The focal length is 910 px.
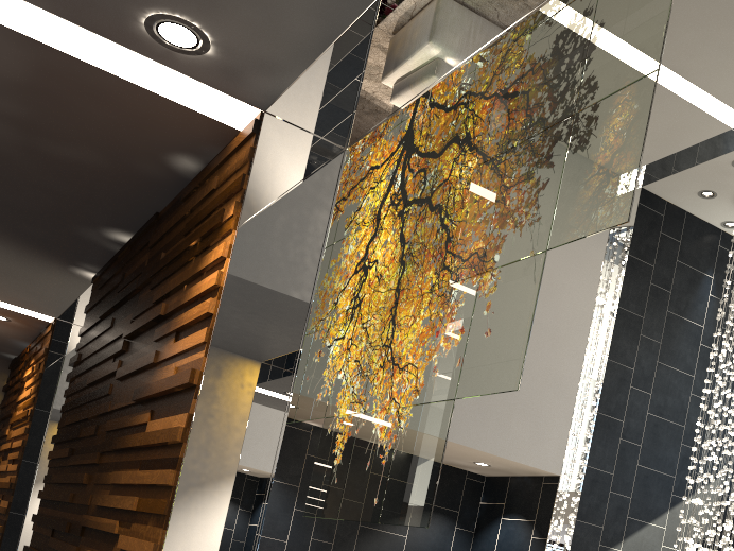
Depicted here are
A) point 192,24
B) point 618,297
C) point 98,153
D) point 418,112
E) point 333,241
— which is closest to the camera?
point 192,24

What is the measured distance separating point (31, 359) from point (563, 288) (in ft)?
16.4

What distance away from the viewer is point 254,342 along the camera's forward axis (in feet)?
9.92

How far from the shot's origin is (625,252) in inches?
382

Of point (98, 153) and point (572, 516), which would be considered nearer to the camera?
point (98, 153)

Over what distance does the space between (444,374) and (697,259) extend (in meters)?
6.90

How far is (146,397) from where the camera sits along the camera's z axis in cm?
340

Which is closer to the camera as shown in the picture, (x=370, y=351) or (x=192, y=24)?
(x=192, y=24)

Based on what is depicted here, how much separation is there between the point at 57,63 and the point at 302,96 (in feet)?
2.71

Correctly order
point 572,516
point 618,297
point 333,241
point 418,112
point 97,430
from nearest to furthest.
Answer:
1. point 97,430
2. point 418,112
3. point 333,241
4. point 572,516
5. point 618,297

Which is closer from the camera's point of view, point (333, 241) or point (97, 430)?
point (97, 430)

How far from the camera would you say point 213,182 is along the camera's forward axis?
346cm

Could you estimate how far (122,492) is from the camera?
11.2 ft

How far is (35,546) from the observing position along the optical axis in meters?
4.92

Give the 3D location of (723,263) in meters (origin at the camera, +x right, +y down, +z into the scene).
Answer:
(3.91, -0.12, 10.33)

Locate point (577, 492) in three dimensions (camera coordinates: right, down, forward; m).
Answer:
(2.11, 2.11, 8.89)

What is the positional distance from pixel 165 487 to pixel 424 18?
5.09 ft

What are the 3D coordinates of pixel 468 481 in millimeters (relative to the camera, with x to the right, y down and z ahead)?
(1113, 2211, 9834)

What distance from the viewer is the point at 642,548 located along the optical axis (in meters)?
9.15

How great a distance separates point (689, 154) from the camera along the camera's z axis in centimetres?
915

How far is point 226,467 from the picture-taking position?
289cm

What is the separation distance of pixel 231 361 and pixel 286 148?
0.74 m

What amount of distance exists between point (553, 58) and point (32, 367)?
4.84 m
